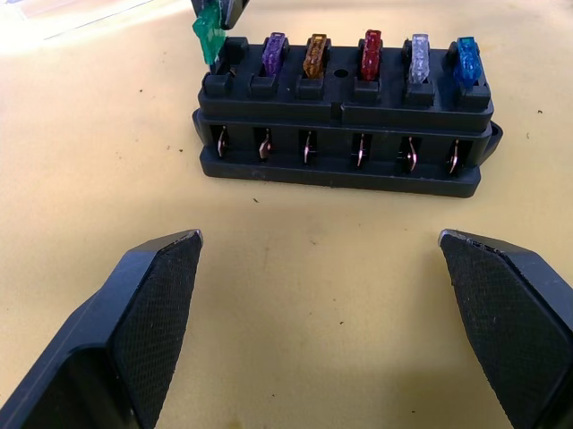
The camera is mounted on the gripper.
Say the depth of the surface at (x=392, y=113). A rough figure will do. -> 11 cm
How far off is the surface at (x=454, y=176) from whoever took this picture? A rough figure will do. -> 11 cm
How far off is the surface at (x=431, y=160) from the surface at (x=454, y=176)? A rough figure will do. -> 1 cm
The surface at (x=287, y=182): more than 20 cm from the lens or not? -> No
